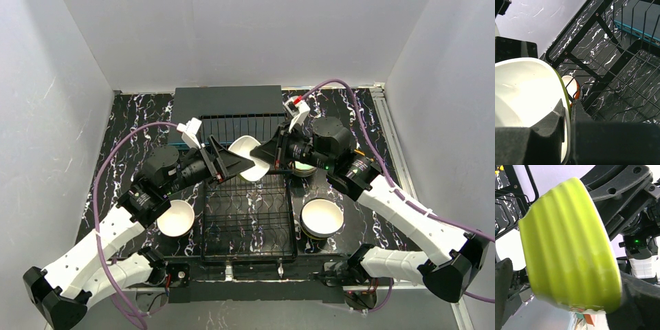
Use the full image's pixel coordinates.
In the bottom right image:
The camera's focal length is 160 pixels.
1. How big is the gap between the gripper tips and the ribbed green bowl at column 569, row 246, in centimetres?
6.6
